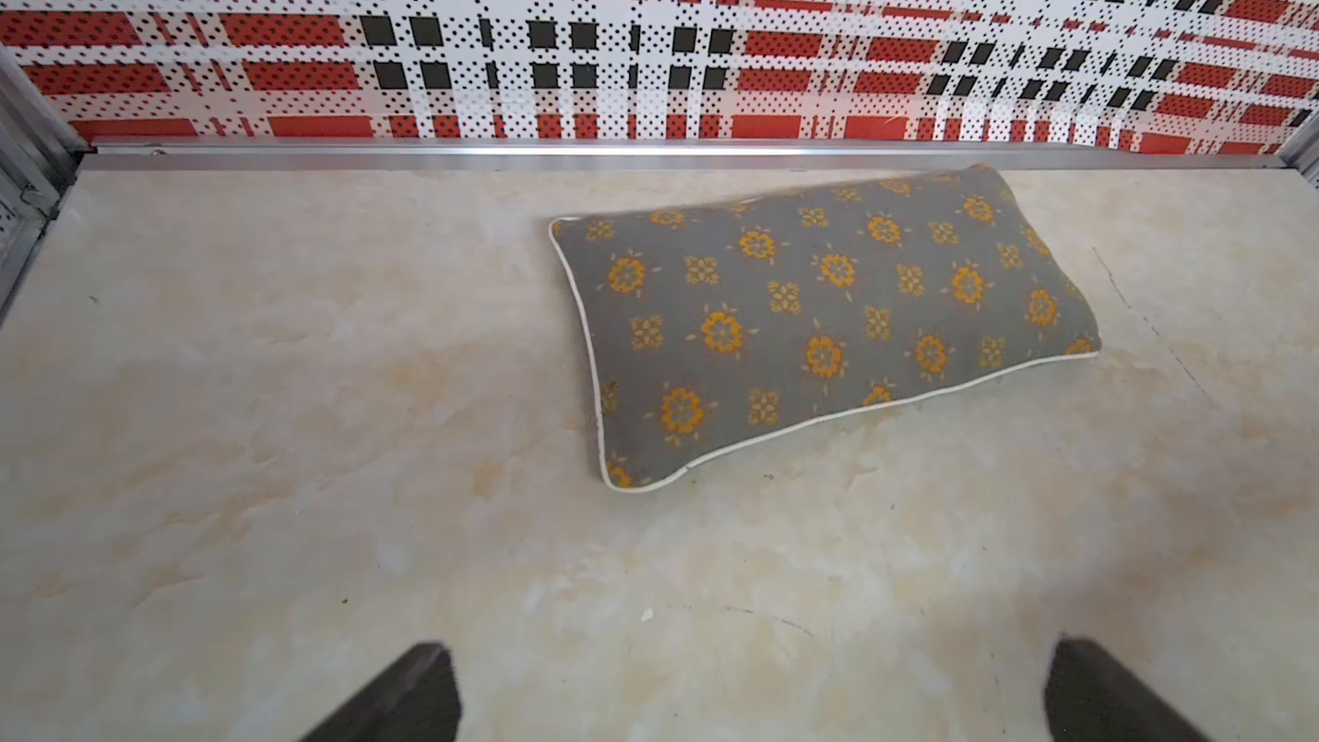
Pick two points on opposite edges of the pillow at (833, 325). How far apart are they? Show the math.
Actual span ≈ 15.2 cm
Opposite edges: (804, 187), (852, 411)
Span in the image = √((852 − 804)² + (411 − 187)²) = 229 px
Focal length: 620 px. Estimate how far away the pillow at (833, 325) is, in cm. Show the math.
Distance from the camera = focal length × actual span ÷ span in the image = 620 × 15.2 ÷ 229 = 41.2 cm
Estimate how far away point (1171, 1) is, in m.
0.584
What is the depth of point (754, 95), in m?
0.560
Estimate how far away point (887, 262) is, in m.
0.408
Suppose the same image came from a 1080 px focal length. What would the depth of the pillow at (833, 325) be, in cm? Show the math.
Distance from the camera = focal length × actual span ÷ span in the image = 1080 × 15.2 ÷ 229 = 71.7 cm
